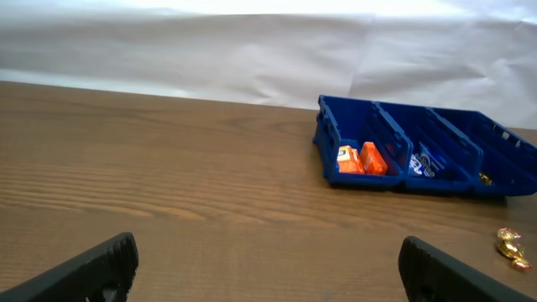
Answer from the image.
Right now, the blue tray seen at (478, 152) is 40 cm from the gripper tips.
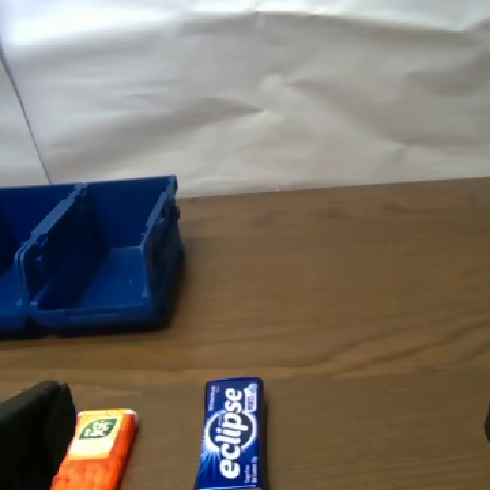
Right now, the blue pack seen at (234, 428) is 18 cm from the gripper tips.
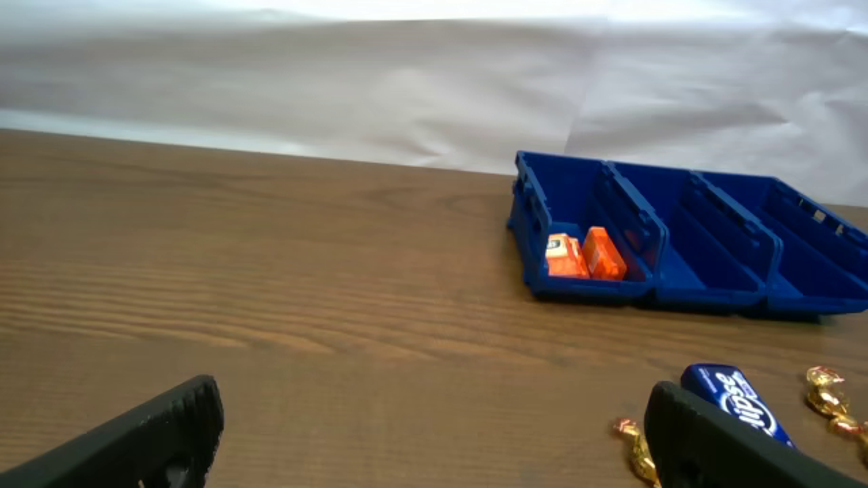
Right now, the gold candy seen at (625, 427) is 24 cm from the gripper tips.
